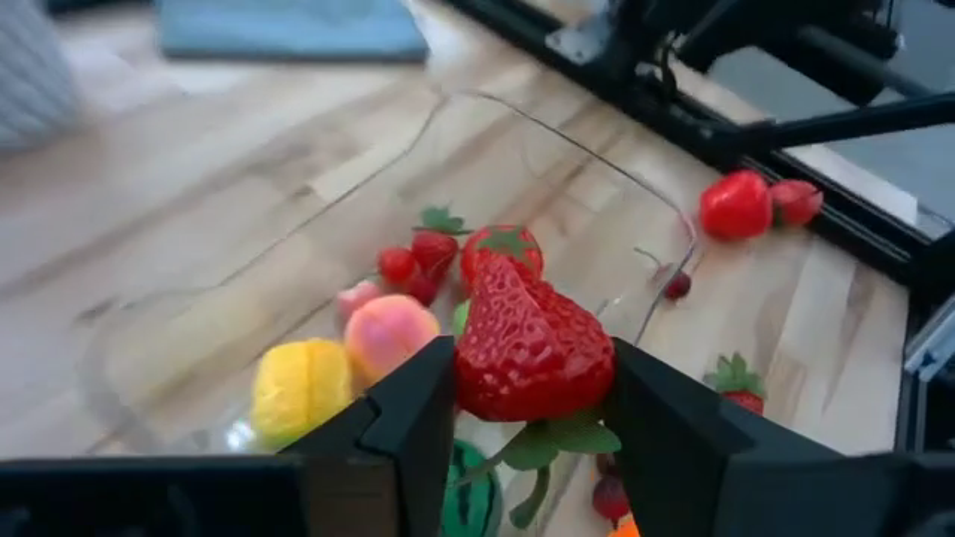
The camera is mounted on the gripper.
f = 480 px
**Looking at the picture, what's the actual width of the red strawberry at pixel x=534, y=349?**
32 mm.

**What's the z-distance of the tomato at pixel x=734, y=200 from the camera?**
415 mm.

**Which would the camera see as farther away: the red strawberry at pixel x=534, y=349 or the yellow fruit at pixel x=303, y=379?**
The yellow fruit.

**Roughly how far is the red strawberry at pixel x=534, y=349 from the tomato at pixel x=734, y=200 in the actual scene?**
390 mm.

